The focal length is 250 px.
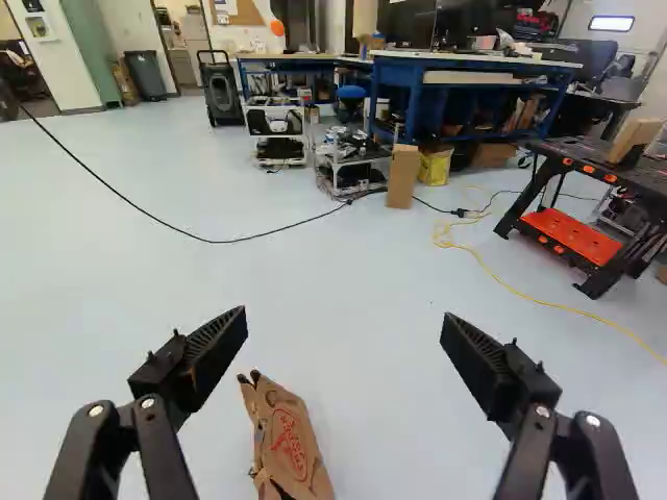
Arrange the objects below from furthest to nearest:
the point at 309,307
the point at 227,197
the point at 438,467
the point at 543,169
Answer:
the point at 227,197 → the point at 543,169 → the point at 309,307 → the point at 438,467

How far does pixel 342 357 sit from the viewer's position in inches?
40.25

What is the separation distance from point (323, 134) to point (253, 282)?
114.22 inches

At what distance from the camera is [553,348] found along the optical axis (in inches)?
42.54

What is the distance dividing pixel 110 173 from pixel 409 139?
2.82 m

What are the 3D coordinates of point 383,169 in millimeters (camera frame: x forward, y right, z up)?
(2289, 380, 843)

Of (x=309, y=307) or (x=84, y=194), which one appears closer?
(x=309, y=307)

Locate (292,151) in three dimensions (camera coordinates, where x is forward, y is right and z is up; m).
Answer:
(2.490, -0.495, 1.095)

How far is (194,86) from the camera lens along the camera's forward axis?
5600 mm

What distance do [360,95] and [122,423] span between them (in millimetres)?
2729

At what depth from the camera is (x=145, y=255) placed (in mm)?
1480

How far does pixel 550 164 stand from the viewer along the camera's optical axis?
133.2 centimetres

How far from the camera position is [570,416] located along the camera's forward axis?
0.87 meters

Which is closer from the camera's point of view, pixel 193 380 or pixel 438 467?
pixel 193 380

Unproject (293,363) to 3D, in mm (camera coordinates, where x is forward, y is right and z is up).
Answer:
(1000, -195, -413)

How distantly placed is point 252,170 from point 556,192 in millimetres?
2582

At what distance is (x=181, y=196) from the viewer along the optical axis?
6.745ft

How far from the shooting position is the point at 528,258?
5.057 ft

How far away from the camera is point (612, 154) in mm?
939

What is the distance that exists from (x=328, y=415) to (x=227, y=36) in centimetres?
632.3

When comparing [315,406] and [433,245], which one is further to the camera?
[433,245]

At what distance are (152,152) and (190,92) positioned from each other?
13.408ft

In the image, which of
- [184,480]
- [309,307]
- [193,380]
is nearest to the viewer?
[184,480]
